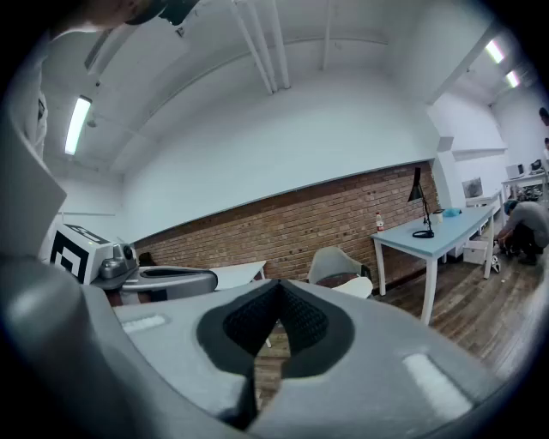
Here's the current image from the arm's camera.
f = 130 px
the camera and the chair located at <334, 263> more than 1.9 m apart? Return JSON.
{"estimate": false}
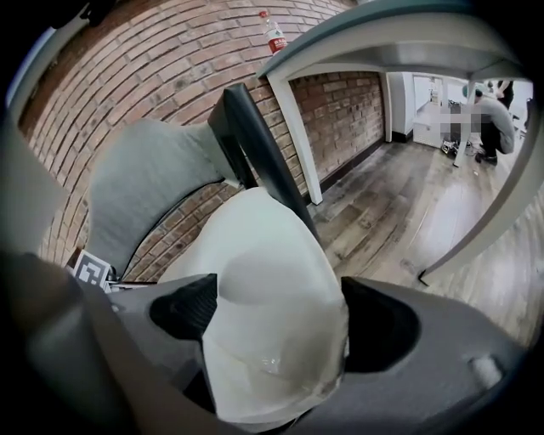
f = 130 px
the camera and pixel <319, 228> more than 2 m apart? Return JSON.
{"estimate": false}
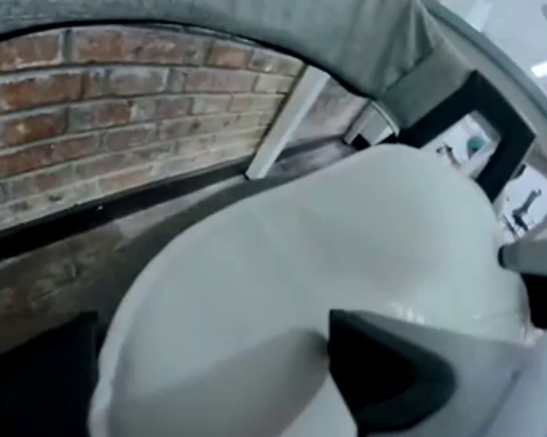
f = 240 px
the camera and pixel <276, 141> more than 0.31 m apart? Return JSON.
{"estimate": true}
